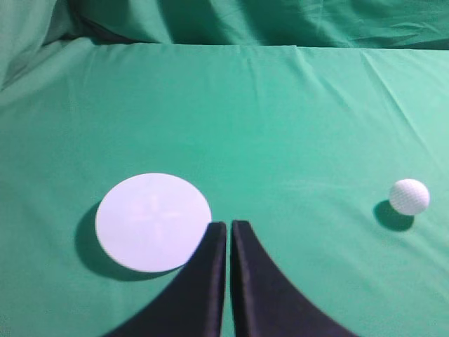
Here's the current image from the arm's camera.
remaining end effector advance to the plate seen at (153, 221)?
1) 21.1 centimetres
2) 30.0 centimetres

1) 21.1 centimetres

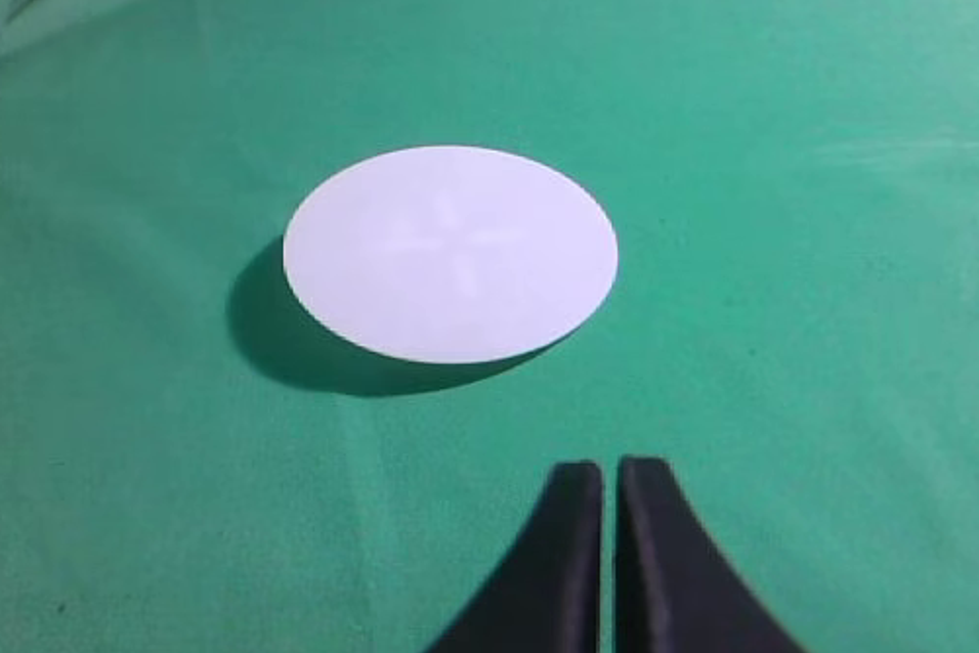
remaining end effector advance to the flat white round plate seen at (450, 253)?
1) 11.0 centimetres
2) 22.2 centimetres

2) 22.2 centimetres

